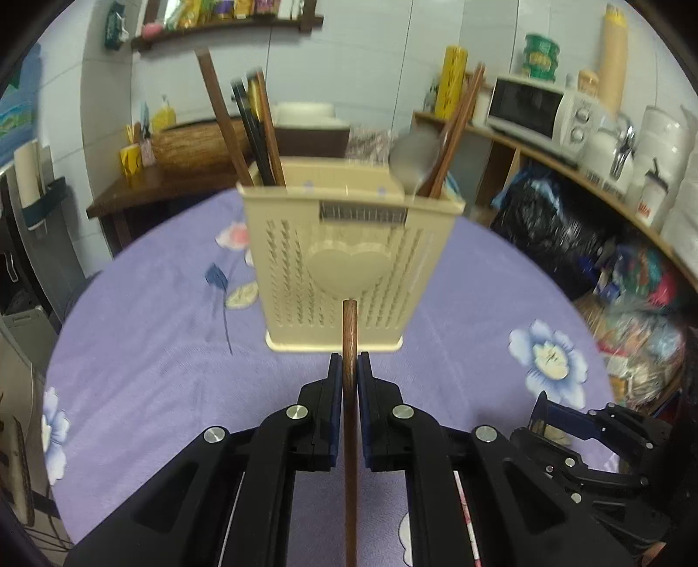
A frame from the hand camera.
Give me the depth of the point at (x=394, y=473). roughly 16.9 centimeters
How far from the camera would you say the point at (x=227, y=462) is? roughly 6.1 centimeters
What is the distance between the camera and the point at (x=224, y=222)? roughly 39.4 centimeters
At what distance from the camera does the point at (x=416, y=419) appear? roughly 7.4 centimeters
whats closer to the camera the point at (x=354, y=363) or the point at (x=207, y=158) the point at (x=354, y=363)
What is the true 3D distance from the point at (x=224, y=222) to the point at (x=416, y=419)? roughly 42.0 centimeters
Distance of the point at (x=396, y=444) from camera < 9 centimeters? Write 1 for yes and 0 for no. 1
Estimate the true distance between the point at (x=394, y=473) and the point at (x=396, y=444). roughly 13.7 centimeters
